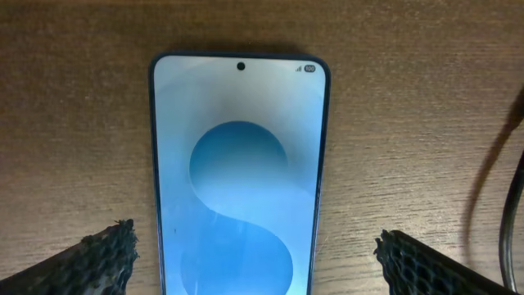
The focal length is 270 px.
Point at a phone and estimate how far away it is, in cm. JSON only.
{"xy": [239, 103], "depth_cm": 11.6}
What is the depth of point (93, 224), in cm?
13.4
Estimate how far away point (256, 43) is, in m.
0.12
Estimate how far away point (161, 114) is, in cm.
11.6
